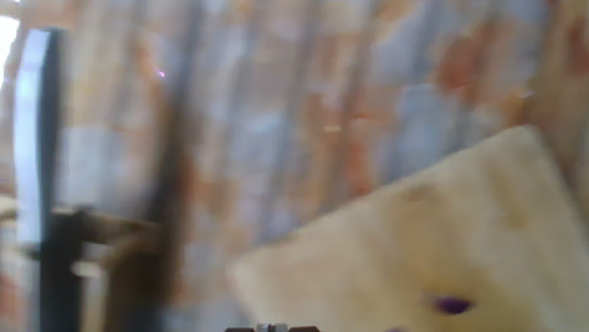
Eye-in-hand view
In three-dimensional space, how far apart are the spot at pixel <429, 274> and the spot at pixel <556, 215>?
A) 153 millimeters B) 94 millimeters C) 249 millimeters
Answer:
B
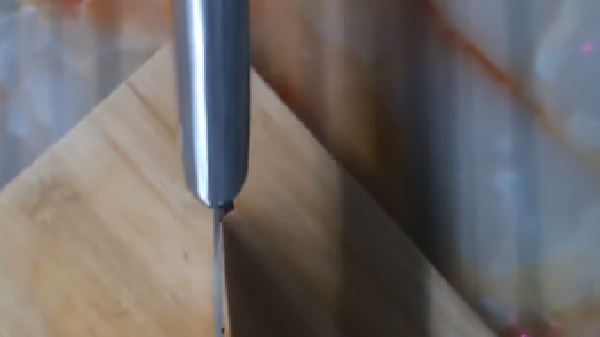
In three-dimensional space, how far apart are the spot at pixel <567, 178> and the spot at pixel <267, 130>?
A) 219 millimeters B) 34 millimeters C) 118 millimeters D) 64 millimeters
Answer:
C
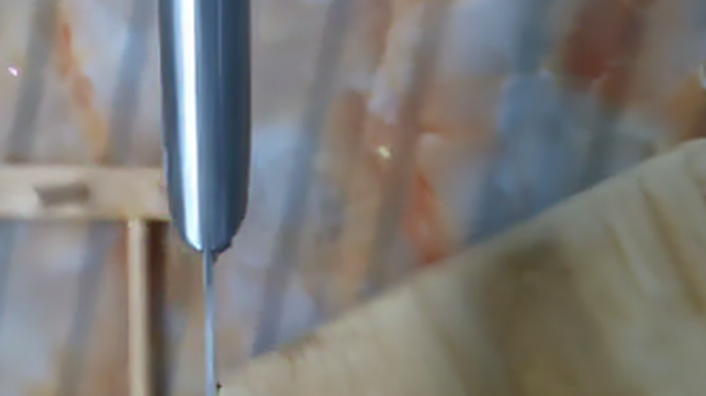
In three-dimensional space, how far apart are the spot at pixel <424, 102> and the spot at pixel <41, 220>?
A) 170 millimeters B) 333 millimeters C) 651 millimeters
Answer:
A
